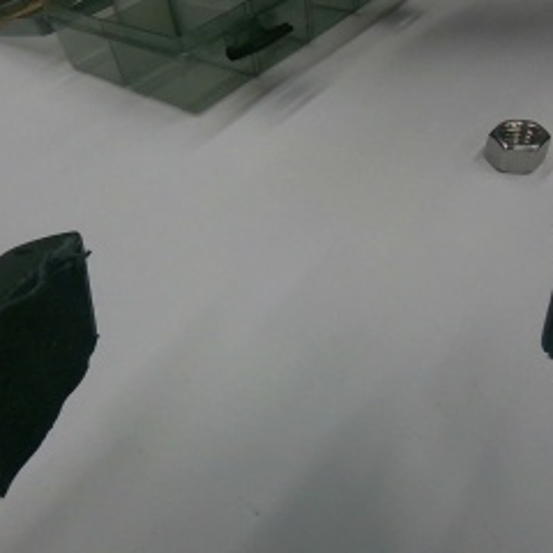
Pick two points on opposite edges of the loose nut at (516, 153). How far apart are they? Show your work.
Actual size ≈ 2.3 cm
Opposite edges: (516, 120), (516, 173)
Size in the image = 173 - 120 = 53 px
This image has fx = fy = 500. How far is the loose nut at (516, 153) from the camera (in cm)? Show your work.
Distance = focal length · actual size / size in the image = 500 · 2.3 / 53 = 21.7 cm
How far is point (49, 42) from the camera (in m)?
0.369
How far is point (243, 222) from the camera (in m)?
0.205
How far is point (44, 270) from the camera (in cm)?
8.2
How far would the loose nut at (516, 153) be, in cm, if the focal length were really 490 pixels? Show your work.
Distance = focal length · actual size / size in the image = 490 · 2.3 / 53 = 21.3 cm
